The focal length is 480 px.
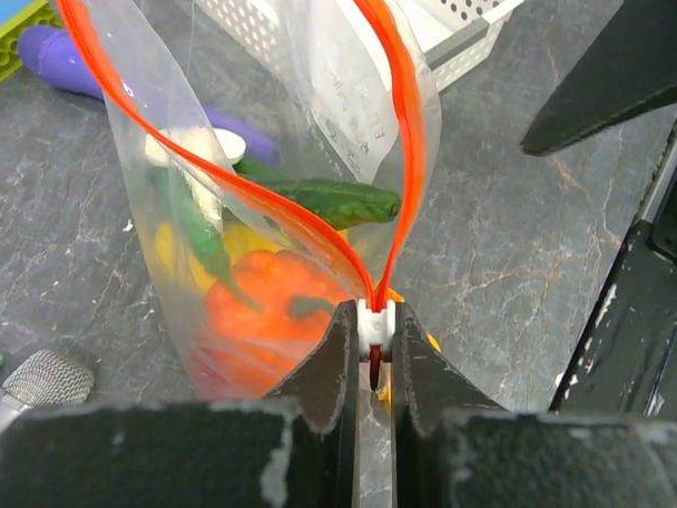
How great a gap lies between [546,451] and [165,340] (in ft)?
1.19

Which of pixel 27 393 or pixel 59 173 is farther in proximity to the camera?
pixel 59 173

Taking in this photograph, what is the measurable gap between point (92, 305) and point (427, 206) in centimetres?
27.2

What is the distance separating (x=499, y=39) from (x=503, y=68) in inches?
1.66

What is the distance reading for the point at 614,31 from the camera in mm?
172

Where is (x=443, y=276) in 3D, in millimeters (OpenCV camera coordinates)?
(86, 19, 388)

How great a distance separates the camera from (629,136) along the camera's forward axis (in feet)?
1.49

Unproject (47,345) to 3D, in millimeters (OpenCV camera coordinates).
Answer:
(-204, 65, 359)

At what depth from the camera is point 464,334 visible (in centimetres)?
36.8

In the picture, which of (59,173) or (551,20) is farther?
(551,20)

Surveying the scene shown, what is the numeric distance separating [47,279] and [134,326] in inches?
3.06

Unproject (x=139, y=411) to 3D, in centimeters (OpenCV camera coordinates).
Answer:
(-1.4, 1.1, 3.5)

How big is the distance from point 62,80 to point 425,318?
0.36m

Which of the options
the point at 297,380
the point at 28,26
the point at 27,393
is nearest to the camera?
the point at 297,380

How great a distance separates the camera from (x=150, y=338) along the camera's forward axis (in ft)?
1.19

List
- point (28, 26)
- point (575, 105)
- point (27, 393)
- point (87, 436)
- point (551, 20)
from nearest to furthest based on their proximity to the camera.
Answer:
point (87, 436) → point (575, 105) → point (27, 393) → point (28, 26) → point (551, 20)

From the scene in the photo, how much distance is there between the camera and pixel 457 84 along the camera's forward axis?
1.554 feet

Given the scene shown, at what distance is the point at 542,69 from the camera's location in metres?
0.49

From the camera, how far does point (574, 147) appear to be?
445 millimetres

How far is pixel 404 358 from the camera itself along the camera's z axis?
0.10 meters

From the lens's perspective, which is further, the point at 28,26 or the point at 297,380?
the point at 28,26

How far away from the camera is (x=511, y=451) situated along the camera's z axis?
0.03m

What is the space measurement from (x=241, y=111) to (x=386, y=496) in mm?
341
